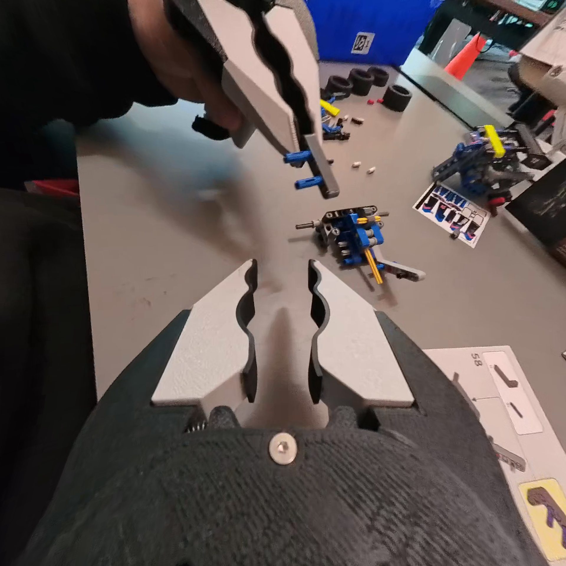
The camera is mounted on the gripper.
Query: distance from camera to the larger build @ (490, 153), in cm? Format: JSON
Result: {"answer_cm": 26}
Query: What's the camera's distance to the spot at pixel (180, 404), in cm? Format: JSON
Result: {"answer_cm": 6}
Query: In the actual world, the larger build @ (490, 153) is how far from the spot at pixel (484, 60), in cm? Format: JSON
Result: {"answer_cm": 506}
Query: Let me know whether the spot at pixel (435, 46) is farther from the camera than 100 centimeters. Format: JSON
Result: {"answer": true}
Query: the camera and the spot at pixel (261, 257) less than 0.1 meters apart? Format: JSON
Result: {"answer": false}
